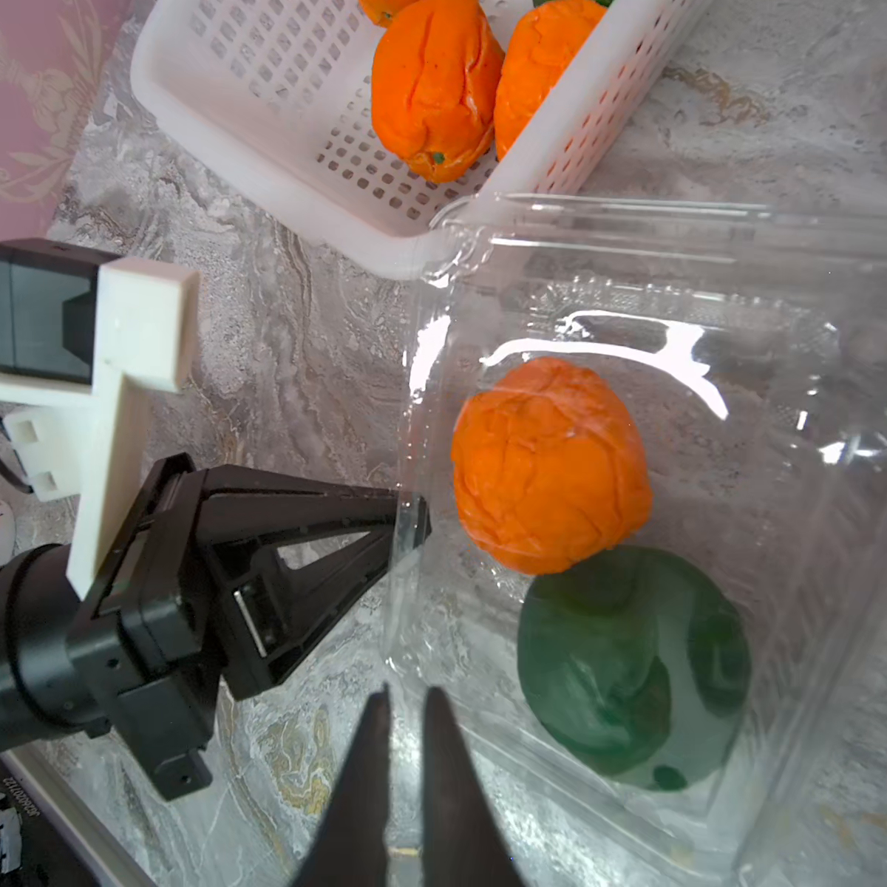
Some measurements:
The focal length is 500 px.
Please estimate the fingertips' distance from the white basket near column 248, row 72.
358 mm
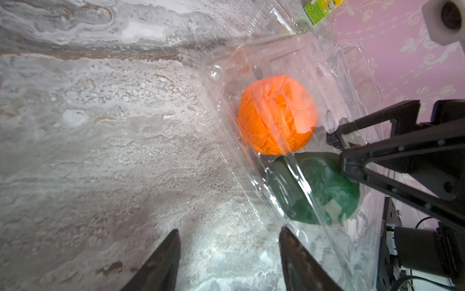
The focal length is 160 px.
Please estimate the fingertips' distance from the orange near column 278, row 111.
87 mm
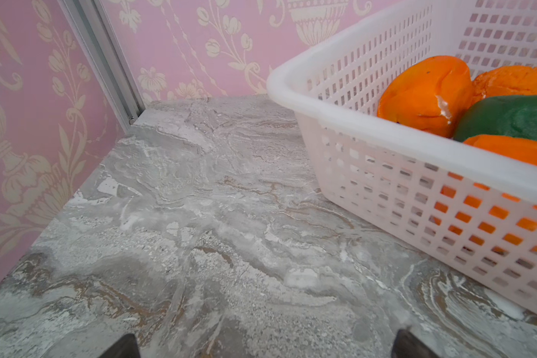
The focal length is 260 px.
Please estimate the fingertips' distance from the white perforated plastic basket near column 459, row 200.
114 mm
